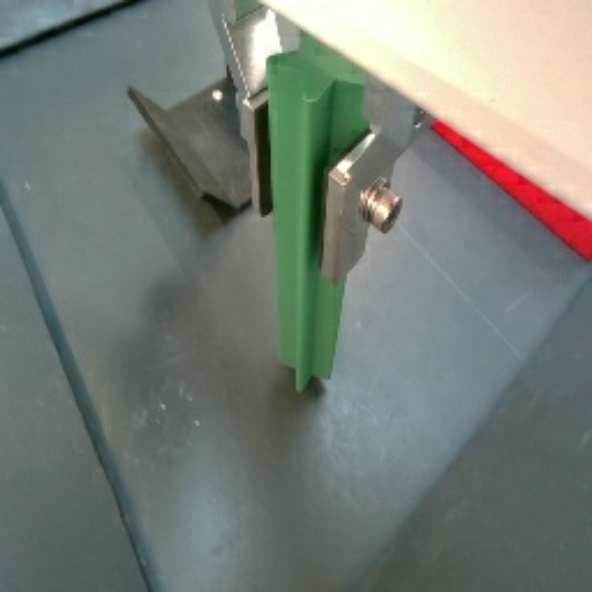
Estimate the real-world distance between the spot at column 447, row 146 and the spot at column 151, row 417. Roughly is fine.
about 0.31 metres

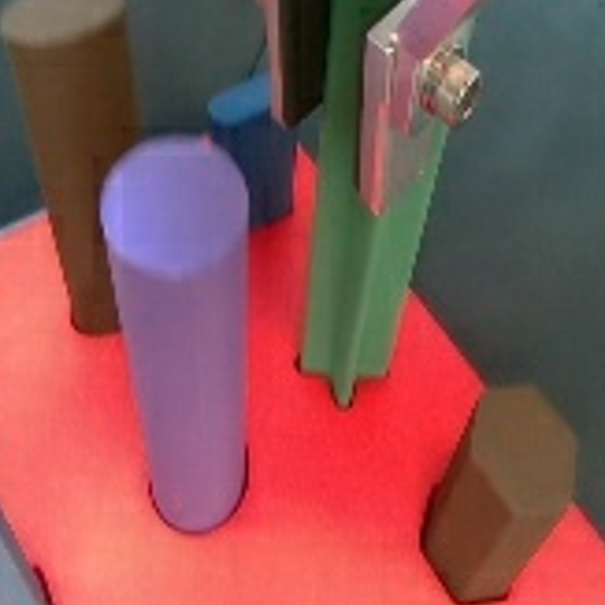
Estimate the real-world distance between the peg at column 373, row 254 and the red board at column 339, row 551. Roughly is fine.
about 0.08 metres

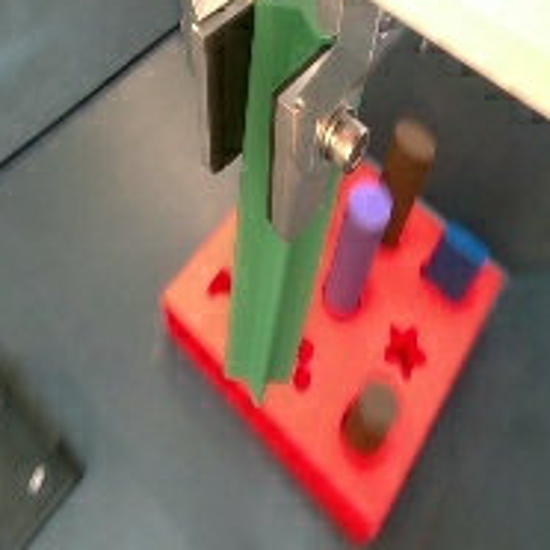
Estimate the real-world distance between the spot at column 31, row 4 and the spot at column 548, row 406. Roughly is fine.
about 0.62 metres

